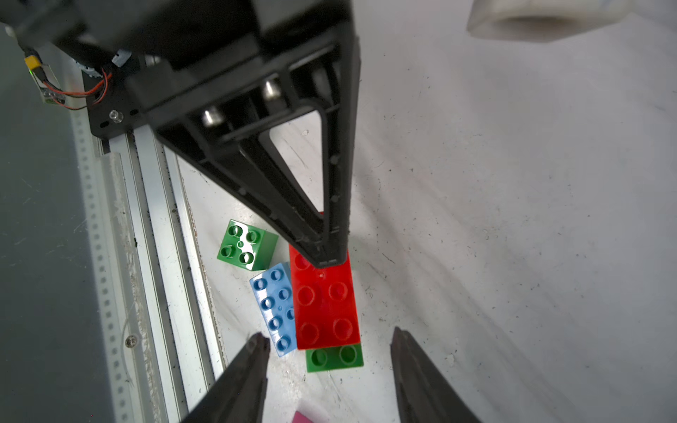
**Question:** what's the side-to-side gap from the fingers to the blue brick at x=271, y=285
A. right: 5 centimeters
B. left: 5 centimeters
**Answer:** B

**Question:** left or right of the gripper, the green cube at x=248, y=245?
A. right
B. left
**Answer:** B

**Question:** How much more must the gripper move forward for its fingers to be level with the blue brick?
A. 16 centimeters
B. 30 centimeters
C. 9 centimeters
**Answer:** C

**Question:** how far is the green cube at x=248, y=245 in front of gripper along the direction its pointing
A. 9 centimeters
B. 19 centimeters
**Answer:** A

